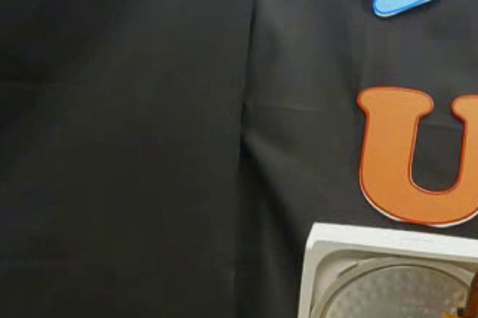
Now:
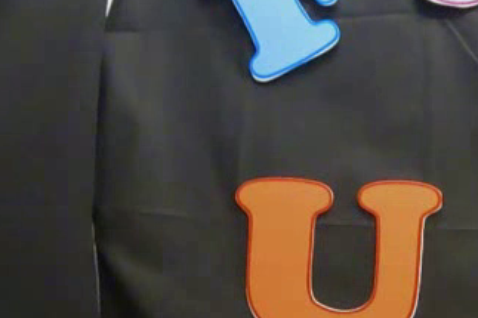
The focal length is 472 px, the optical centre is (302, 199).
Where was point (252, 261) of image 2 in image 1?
[366, 148]
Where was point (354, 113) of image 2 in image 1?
[453, 46]
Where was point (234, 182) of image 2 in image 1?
[357, 89]
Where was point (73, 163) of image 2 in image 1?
[228, 68]
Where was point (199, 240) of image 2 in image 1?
[324, 134]
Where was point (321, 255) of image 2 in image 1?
[420, 147]
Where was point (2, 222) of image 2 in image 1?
[173, 106]
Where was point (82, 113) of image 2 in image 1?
[236, 30]
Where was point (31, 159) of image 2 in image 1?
[198, 60]
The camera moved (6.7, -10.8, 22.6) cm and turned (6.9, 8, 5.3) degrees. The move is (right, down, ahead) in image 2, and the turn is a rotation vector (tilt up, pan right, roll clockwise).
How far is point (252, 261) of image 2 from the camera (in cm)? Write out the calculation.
In image 1: (366, 148)
Lens distortion: too large to triangulate
Estimated depth ≈ 71.7 cm
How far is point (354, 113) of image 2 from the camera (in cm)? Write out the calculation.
In image 1: (453, 46)
Lens distortion: too large to triangulate
Estimated depth ≈ 69.8 cm
